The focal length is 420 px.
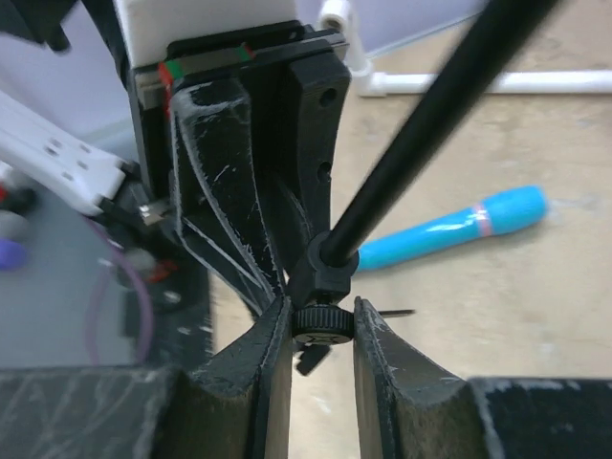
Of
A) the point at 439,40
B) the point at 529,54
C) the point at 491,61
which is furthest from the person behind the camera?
the point at 439,40

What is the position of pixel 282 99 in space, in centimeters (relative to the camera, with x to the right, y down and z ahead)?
(-0.8, -4.6, 14.9)

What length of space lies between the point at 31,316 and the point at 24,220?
0.179 m

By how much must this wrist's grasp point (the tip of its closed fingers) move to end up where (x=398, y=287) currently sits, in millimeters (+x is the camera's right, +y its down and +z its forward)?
(96, 37, 311)

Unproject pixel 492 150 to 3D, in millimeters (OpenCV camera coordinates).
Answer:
(231, -97, 500)

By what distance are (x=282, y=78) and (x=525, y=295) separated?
1.214 ft

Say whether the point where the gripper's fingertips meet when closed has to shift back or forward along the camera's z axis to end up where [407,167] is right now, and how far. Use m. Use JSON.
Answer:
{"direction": "back", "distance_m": 0.063}

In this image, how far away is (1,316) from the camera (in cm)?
64.5

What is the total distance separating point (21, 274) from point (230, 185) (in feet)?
2.228

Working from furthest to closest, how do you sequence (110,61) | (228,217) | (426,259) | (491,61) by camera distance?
(110,61) > (426,259) > (228,217) > (491,61)

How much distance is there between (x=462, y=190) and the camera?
488 mm

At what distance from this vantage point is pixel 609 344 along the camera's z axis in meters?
0.361

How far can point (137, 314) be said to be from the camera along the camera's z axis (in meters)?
0.557

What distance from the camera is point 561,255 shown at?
413 millimetres

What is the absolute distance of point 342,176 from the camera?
56.1 centimetres

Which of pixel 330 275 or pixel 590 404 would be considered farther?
pixel 330 275

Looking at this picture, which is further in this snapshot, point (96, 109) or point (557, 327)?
point (96, 109)

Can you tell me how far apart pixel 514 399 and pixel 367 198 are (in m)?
0.070

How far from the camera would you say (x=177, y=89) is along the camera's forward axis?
123 mm

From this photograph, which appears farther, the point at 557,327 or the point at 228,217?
the point at 557,327

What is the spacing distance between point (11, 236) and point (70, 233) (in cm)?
9.3

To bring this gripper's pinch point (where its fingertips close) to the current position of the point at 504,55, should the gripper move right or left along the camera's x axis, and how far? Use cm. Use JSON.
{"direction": "right", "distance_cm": 2.3}

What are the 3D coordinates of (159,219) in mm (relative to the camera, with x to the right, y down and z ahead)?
(-69, -5, 199)

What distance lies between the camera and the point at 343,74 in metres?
0.142

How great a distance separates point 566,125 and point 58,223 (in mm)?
763

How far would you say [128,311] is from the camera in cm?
56.4

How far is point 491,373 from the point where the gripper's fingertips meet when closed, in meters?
0.310
